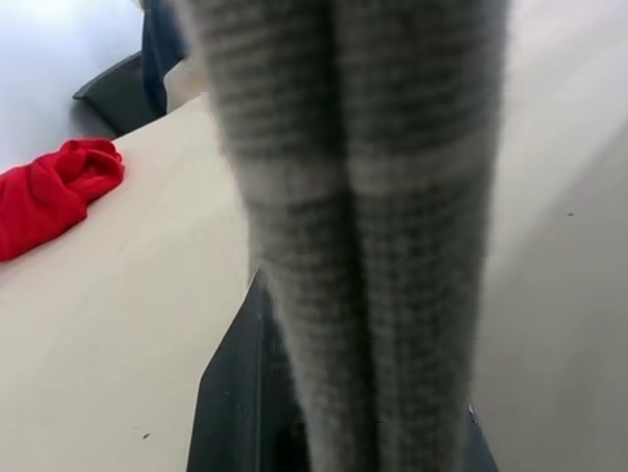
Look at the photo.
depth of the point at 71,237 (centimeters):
46.5
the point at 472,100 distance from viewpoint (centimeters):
4.9
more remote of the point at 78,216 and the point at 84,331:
point at 78,216
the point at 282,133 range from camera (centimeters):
4.8
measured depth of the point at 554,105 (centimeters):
25.6
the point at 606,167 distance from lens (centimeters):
20.2
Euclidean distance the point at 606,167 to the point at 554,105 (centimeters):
6.6
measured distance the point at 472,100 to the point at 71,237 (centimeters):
48.2
